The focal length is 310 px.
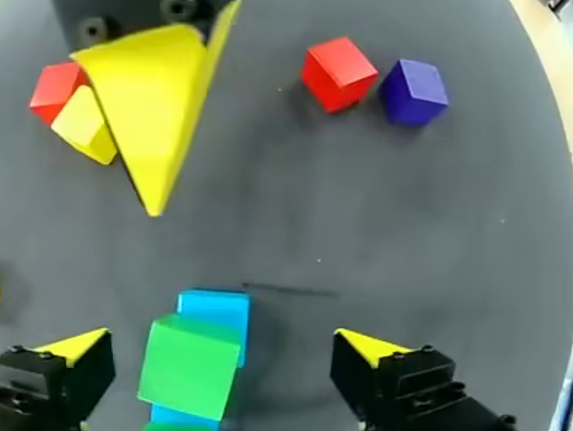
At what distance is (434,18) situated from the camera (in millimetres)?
227

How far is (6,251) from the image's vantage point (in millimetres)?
132

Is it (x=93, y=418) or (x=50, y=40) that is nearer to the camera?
(x=93, y=418)

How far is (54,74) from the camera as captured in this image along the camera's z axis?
0.131m

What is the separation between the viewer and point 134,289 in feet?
0.472

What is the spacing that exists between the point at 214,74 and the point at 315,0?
11.4 cm

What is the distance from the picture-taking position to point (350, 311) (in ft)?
0.525

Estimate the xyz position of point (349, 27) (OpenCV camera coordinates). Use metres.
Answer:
(0.054, -0.143, 0.203)

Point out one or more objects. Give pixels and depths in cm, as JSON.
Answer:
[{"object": "purple cube", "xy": [416, 91], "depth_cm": 16.2}, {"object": "blue cube", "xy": [222, 315], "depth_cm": 12.1}]

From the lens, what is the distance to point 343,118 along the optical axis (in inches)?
7.23

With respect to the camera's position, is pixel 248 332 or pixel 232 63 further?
pixel 232 63

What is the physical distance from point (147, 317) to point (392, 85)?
19.8 centimetres

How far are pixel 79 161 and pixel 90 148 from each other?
0.106 ft

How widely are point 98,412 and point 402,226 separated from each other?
0.678 feet

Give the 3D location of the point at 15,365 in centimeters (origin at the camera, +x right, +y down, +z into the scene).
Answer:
(-6.4, 3.7, 4.7)

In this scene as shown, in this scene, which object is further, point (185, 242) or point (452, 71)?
point (452, 71)

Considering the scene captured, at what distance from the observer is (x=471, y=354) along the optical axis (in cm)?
16.7

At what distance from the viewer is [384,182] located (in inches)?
7.03
